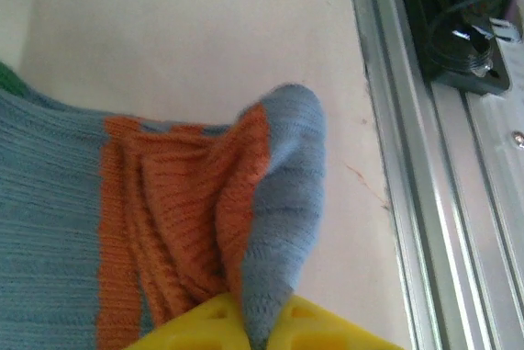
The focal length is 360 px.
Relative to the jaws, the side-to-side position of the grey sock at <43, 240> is 5.3 centimeters to the left.
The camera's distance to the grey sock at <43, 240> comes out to 8.6 centimeters.
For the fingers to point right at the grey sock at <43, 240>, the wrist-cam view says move up.
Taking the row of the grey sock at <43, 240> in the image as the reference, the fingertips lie below it.
